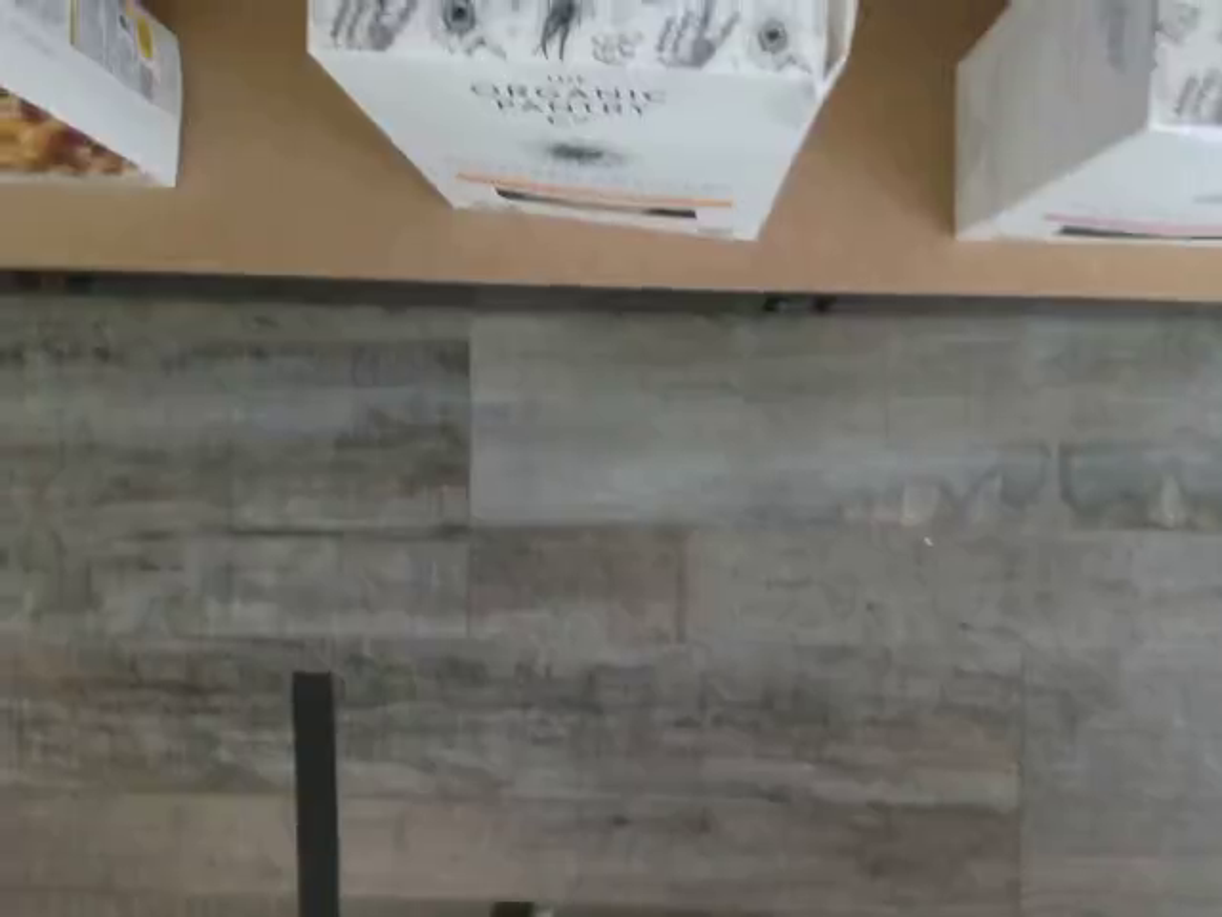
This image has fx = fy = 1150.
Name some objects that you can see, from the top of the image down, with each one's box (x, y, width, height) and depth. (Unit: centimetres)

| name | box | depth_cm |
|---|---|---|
| white cardboard food box | [309, 0, 548, 239] | 29.2 |
| white cardboard food box | [0, 0, 181, 185] | 37.1 |
| white cardboard food box | [957, 0, 265, 245] | 30.6 |
| black strip | [292, 672, 48, 245] | 52.4 |

